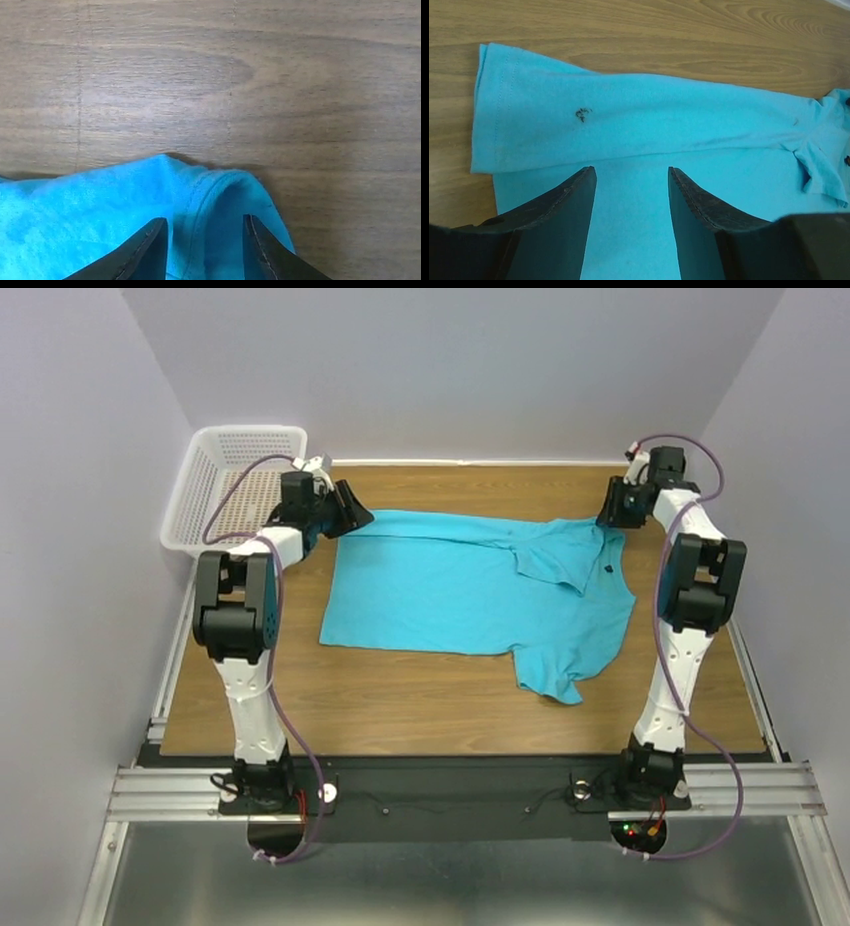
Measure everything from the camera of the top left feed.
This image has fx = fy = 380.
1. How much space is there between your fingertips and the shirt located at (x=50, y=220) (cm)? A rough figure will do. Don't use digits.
eight centimetres
